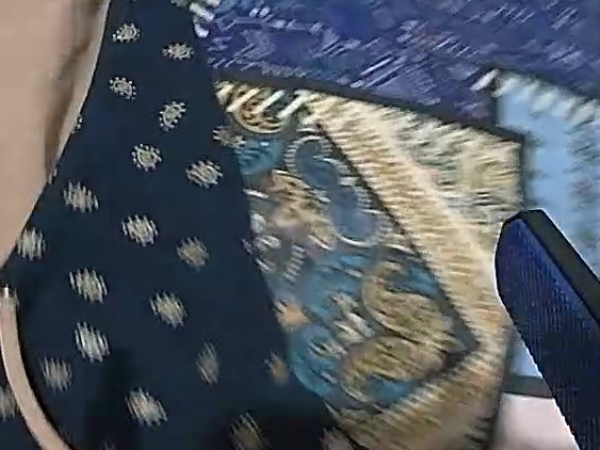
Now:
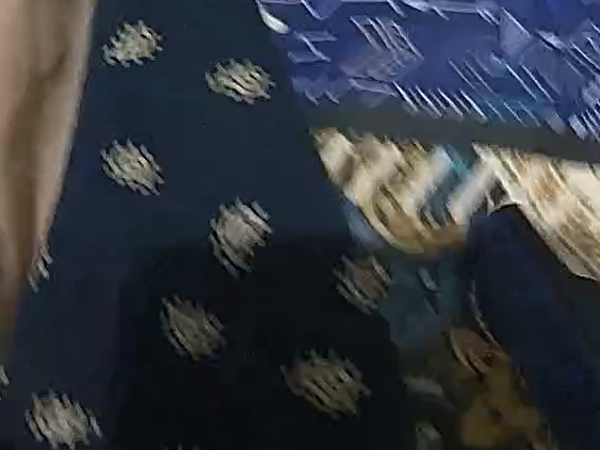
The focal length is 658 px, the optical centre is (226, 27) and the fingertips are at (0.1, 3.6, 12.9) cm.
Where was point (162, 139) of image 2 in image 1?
[137, 75]
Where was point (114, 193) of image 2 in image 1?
[113, 99]
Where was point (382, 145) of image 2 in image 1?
[248, 87]
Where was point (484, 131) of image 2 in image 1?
[302, 83]
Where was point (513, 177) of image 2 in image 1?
[315, 105]
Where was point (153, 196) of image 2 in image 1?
[131, 100]
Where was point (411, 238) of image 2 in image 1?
[255, 124]
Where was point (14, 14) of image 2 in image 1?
[62, 20]
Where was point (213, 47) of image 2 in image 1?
[167, 37]
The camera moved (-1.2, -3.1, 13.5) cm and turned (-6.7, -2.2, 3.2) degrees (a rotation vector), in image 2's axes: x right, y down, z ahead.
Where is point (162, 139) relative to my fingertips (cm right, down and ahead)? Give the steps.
Match in image 1: (137, 75)
Lens distortion: small
Corrected for the turn = (137, 75) rotated by (6.7, 2.2, -3.2) degrees = (163, 2)
Shift in y = 2 - 139 = -137 px
Pixels from centre = 2 - 27 = -25 px
Depth = (focal length × move down - pixels from centre × move ahead) / shift = (658 × (-3.1) - (-25) × 13.5) / (-137) = (-2039.8 - (-337.5)) / (-137) = -1702.3 / (-137) = 12.4 cm
Right of the camera = (x - centre x) × depth / focal length = (162 - 226) × 12.4 / 658 = -1.2 cm
Down from the camera = (y - centre y) × depth / focal length = (139 - 27) × 12.4 / 658 = 2.1 cm
From the fingertips = (right, down, depth) - fingertips = (-1.2, 2.1, 12.4) - (0.1, 3.6, 12.9) = (-1.3, -1.5, -0.5) cm
Between the fingers? maybe
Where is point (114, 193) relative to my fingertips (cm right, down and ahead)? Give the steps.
Match in image 1: (113, 99)
Lens distortion: small
Corrected for the turn = (113, 99) rotated by (6.7, 2.2, -3.2) degrees = (142, 27)
Shift in y = 27 - 193 = -166 px
Pixels from centre = 27 - 27 = 0 px
Depth = (focal length × move down - pixels from centre × move ahead) / shift = (658 × (-3.1) - 0 × 13.5) / (-166) = (-2039.8 - 0) / (-166) = -2039.8 / (-166) = 12.3 cm
Right of the camera = (x - centre x) × depth / focal length = (114 - 226) × 12.3 / 658 = -2.1 cm
Down from the camera = (y - centre y) × depth / focal length = (193 - 27) × 12.3 / 658 = 3.1 cm
From the fingertips = (right, down, depth) - fingertips = (-2.1, 3.1, 12.3) - (0.1, 3.6, 12.9) = (-2.2, -0.5, -0.6) cm
Between the fingers? maybe
